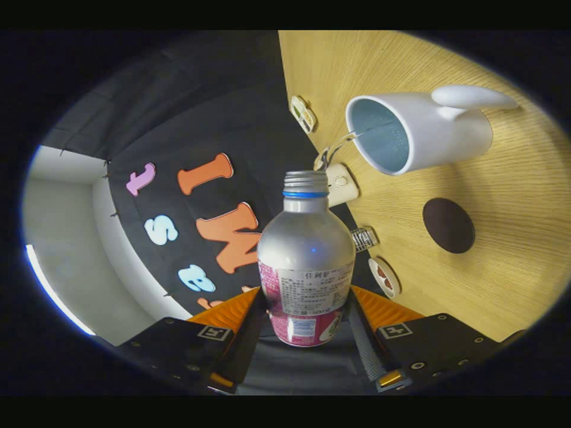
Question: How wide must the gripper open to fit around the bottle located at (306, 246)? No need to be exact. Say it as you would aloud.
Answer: Six centimetres

